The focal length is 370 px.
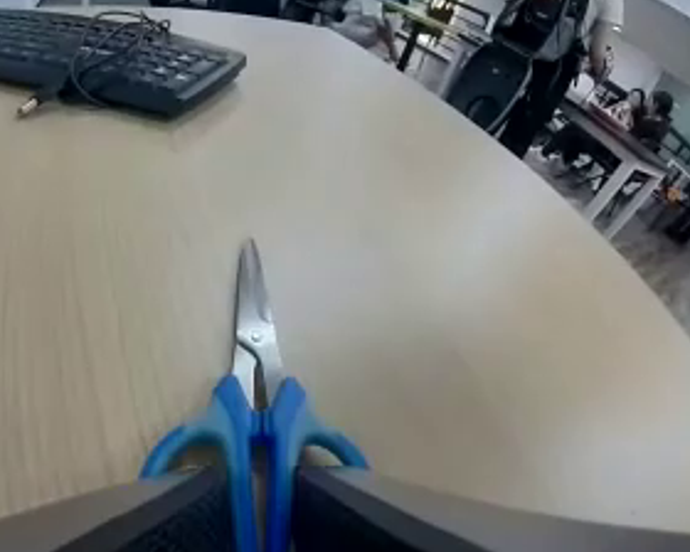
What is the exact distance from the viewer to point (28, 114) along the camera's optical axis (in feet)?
0.599

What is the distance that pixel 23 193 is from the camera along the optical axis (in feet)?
0.455

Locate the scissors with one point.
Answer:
(250, 395)

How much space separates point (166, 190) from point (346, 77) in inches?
13.40

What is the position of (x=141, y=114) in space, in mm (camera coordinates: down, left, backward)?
(-116, 137, -223)

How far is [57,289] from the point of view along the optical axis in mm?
116

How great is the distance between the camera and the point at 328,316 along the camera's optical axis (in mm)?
160

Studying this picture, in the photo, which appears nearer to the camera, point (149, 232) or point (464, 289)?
point (149, 232)

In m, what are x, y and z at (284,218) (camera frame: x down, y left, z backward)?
(-0.031, 0.031, -0.196)

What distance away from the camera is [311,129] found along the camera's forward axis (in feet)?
0.948

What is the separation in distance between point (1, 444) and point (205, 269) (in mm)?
102

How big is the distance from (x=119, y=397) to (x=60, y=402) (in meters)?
0.019

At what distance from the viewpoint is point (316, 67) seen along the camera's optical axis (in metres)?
0.428

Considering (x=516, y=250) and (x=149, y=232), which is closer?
(x=149, y=232)

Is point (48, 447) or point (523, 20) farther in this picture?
point (523, 20)

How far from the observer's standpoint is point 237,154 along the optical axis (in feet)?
0.741

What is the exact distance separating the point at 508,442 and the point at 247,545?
0.115 m

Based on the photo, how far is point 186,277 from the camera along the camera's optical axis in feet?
0.475
